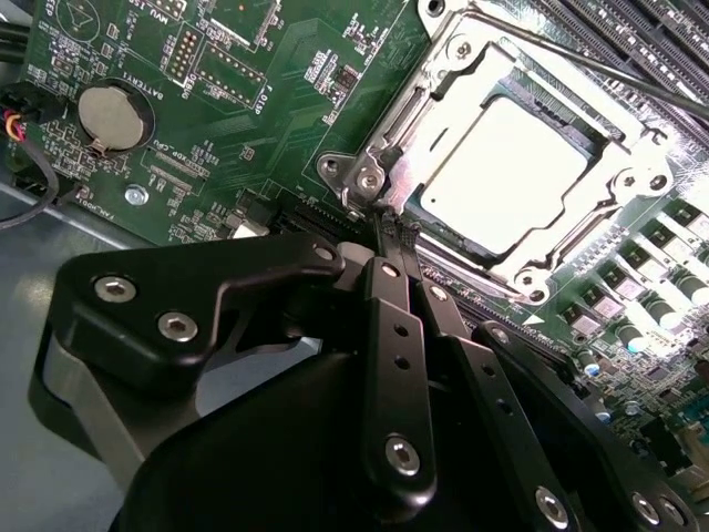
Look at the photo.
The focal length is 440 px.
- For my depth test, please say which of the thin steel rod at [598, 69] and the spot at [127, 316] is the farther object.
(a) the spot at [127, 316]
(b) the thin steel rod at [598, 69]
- b
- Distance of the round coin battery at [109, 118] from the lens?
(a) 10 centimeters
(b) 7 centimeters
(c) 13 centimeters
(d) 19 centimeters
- c
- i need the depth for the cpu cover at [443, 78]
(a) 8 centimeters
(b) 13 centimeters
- b
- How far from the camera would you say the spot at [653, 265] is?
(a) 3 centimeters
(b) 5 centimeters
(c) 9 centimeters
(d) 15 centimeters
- d
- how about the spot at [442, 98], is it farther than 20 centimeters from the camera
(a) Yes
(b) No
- b
